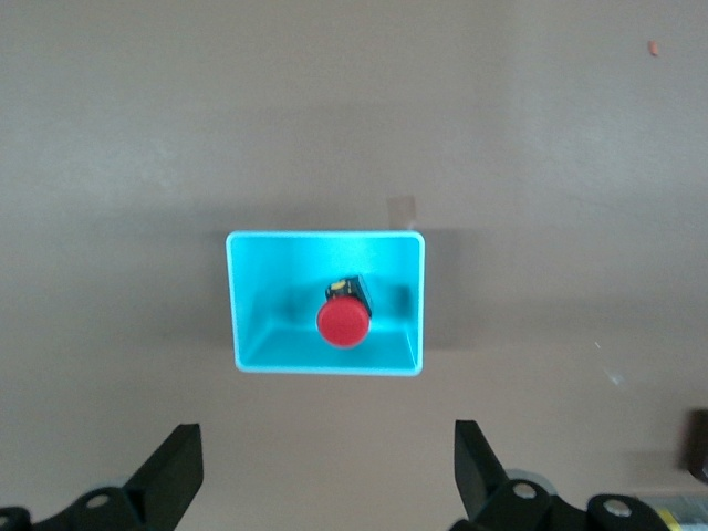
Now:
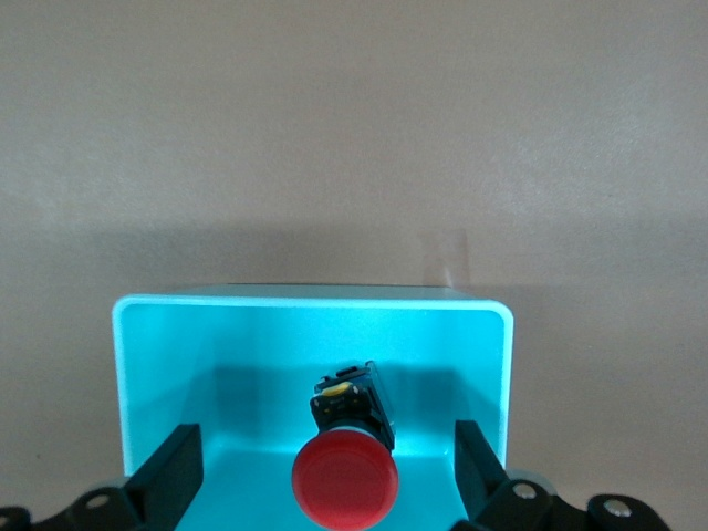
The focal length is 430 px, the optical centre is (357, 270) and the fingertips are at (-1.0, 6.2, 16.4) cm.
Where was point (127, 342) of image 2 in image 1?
[233, 259]
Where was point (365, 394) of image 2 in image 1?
[354, 287]
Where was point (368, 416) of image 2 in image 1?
[355, 294]
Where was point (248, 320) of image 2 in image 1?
[287, 249]
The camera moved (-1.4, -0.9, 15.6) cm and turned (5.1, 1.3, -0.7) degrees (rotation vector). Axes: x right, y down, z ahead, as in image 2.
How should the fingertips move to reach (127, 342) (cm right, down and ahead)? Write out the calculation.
Same point in image 1: (233, 259)
Lens distortion: small
Corrected for the turn = (233, 259) rotated by (-5.1, -1.3, 0.7) degrees = (222, 296)
Parallax in x = 222 - 127 = 95 px
Pixels from centre = 222 - 357 = -135 px
Depth = (focal length * move right - pixels from centre * move ahead) / parallax = (430 * (-1.4) - (-135) * 15.6) / 95 = (-602 - (-2106)) / 95 = 1504 / 95 = 15.8 cm
Right of the camera = (x - centre x) * depth / focal length = (127 - 357) * 15.8 / 430 = -8.5 cm
Down from the camera = (y - centre y) * depth / focal length = (342 - 270) * 15.8 / 430 = 2.6 cm
Offset = (right, down, depth) - fingertips = (-8.5, 2.6, 15.8) - (-1.0, 6.2, 16.4) = (-7.5, -3.6, -0.6) cm
Is that point where the fingertips would close? no
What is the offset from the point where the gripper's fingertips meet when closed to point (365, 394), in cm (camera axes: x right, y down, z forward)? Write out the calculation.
Same point in image 1: (354, 287)
Lens distortion: small
Corrected for the turn = (354, 287) rotated by (-5.1, -1.3, 0.7) degrees = (344, 325)
Parallax in y = 325 - 394 = -69 px
Pixels from centre = 325 - 270 = 55 px
Depth = (focal length * move down - pixels from centre * move ahead) / parallax = (430 * (-0.9) - 55 * 15.6) / (-69) = (-387 - 858) / (-69) = -1245 / (-69) = 18.0 cm
Right of the camera = (x - centre x) * depth / focal length = (365 - 357) * 18.0 / 430 = 0.3 cm
Down from the camera = (y - centre y) * depth / focal length = (394 - 270) * 18.0 / 430 = 5.2 cm
Offset = (right, down, depth) - fingertips = (0.3, 5.2, 18.0) - (-1.0, 6.2, 16.4) = (1.3, -1.0, 1.6) cm
Is that point where the fingertips would close? no
